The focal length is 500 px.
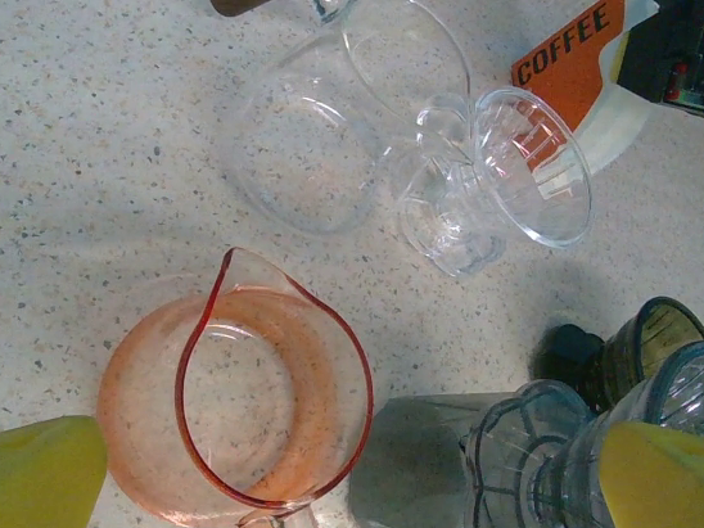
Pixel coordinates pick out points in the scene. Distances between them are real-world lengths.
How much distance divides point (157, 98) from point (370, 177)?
0.464ft

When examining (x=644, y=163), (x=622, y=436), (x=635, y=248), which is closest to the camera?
(x=622, y=436)

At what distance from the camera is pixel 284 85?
324 millimetres

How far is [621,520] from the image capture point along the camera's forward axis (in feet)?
0.287

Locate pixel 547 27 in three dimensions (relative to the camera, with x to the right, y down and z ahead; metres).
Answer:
(0.210, -0.253, 0.535)

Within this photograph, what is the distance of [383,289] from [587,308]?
0.210 meters

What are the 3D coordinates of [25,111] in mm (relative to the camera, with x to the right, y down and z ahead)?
(-158, -74, 236)

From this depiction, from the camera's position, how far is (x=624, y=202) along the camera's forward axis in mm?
511

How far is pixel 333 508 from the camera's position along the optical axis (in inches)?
10.21

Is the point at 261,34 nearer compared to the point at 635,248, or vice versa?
the point at 261,34

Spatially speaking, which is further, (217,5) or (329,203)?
(329,203)

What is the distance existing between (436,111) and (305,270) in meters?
0.127

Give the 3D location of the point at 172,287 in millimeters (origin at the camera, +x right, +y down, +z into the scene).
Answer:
(-90, 12, 249)

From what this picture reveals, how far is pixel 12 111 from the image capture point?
0.233m

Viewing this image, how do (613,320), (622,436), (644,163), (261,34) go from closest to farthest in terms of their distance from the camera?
(622,436) → (261,34) → (613,320) → (644,163)

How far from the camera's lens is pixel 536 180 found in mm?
344

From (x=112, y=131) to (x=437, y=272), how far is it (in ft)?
0.714

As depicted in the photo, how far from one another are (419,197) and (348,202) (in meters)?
0.061

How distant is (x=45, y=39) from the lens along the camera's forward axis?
251 mm

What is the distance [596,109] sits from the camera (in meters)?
0.386

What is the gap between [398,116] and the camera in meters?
0.372

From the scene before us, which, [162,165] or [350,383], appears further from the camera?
[162,165]

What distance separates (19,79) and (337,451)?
0.231 m
